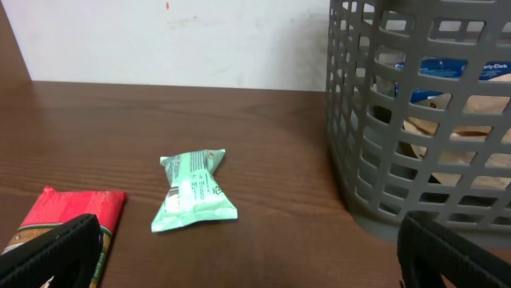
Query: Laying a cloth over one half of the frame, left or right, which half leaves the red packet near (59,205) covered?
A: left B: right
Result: A
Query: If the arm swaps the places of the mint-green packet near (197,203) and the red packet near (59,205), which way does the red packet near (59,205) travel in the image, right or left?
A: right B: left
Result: A
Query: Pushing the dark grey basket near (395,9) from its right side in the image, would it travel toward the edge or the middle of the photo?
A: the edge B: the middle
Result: B
